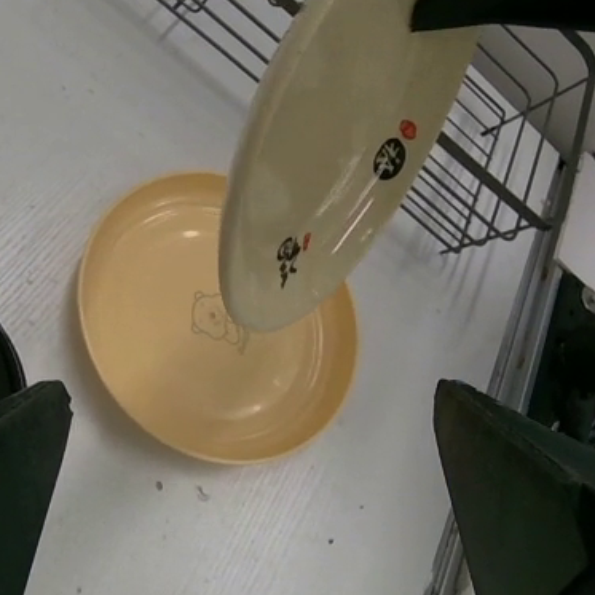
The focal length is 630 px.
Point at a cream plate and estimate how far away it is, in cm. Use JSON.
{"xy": [356, 93], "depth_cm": 22.5}
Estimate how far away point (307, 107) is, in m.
0.200
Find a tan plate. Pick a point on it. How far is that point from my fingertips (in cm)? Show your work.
Where the fingertips would meet: at (246, 394), depth ≈ 14.9 cm
Tan plate: at (225, 393), depth ≈ 40.1 cm
Forward = object depth - fingertip depth = 40.1 - 14.9 = 25.2 cm
Right of the fingertips ≈ -2.3 cm
Down from the fingertips ≈ 2.6 cm
Straight-line distance = √(forward² + right² + down²) = √(25.2² + (-2.3)² + 2.6²) = 25.4 cm
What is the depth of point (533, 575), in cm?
9.5
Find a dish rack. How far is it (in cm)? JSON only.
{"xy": [495, 149], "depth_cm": 64.0}
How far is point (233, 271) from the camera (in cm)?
19.3
